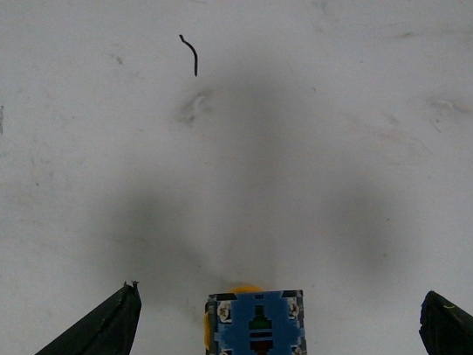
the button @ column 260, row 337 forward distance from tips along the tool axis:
0.6 cm.
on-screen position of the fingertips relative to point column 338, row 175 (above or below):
Below.
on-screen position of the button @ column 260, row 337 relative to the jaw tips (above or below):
Below.
